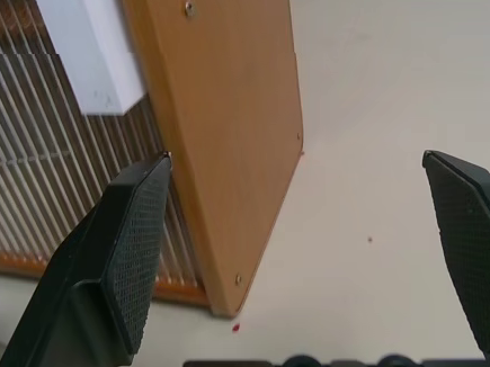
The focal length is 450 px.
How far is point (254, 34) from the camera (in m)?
0.23
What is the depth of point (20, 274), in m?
0.26
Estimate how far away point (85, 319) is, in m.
0.07
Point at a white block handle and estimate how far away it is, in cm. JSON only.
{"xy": [86, 30], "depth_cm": 13.7}
